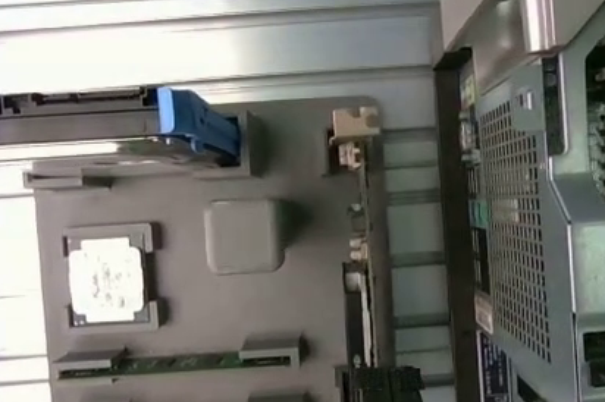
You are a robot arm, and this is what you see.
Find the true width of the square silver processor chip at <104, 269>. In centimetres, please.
4.5 cm
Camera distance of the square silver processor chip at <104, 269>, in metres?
0.345 m
